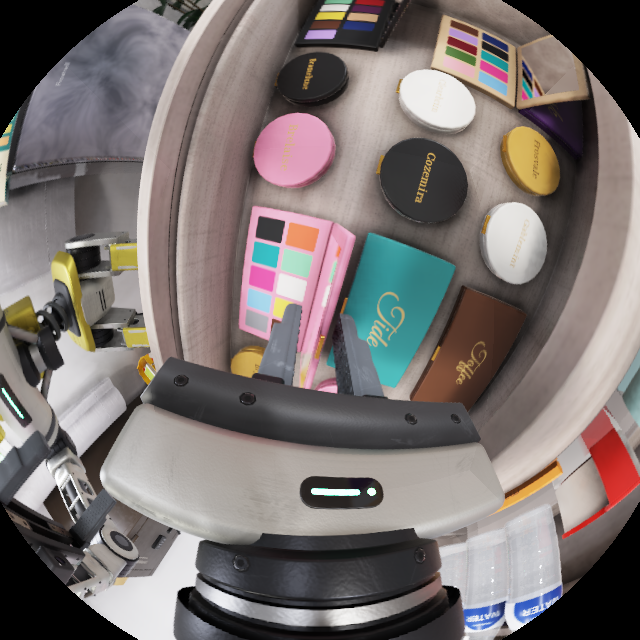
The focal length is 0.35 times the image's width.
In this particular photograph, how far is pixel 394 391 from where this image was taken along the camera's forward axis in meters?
0.223

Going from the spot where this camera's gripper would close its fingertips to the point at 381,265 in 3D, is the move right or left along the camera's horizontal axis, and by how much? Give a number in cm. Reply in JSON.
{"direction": "right", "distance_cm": 4.9}

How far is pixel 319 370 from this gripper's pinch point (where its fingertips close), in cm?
10.0

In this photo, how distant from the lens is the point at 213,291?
0.622 feet

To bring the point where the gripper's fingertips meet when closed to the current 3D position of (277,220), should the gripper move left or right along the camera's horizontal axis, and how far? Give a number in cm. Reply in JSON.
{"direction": "left", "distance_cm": 3.5}

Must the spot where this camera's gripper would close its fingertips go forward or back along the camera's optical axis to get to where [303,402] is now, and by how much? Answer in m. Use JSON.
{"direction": "back", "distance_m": 0.093}

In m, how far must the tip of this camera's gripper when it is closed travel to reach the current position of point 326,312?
0.035

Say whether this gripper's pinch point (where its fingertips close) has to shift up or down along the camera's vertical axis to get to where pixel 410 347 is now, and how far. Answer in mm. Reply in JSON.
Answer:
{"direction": "down", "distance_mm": 23}

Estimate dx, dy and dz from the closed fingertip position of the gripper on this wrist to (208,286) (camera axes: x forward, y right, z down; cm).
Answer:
(2.7, -9.8, -3.1)

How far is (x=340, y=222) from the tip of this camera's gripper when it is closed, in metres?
0.084

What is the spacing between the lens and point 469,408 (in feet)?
0.632

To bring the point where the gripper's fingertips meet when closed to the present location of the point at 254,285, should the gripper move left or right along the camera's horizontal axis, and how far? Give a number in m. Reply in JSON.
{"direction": "left", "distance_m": 0.061}

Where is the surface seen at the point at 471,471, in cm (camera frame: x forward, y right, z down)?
(4.4, 4.5, 4.5)

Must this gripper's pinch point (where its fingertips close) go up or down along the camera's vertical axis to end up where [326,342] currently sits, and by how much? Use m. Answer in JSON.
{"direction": "down", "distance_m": 0.021}

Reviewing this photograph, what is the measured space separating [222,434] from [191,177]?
153 millimetres

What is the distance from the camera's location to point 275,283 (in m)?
0.198

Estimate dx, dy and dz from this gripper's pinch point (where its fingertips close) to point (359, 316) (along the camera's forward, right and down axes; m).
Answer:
(0.032, 0.035, -0.004)

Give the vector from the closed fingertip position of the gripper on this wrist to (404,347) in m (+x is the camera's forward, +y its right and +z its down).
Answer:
(0.032, 0.076, 0.023)

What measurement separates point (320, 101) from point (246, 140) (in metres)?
0.071

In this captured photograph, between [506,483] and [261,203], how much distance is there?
0.289m
